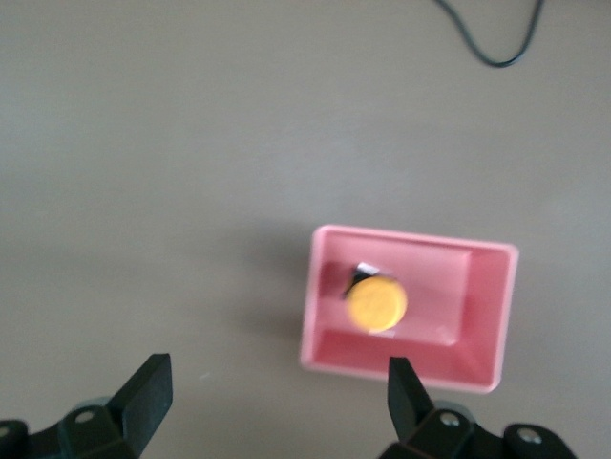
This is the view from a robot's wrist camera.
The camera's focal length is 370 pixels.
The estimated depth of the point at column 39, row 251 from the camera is 37.1 cm.
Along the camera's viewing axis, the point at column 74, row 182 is 36.4 cm out.
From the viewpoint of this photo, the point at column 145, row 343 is 36.8 cm away.
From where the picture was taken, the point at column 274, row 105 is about 34.3 cm away.
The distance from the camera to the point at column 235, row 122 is 34.7 cm.
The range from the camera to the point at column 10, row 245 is 37.4 cm.
